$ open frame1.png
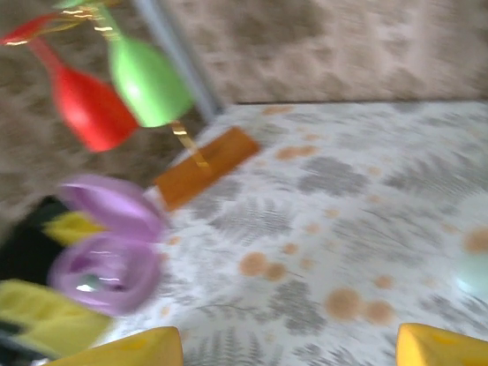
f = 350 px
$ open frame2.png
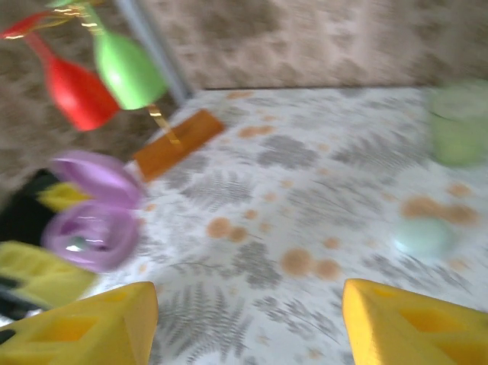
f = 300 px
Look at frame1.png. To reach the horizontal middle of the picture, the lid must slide right.
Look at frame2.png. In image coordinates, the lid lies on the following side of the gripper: left.
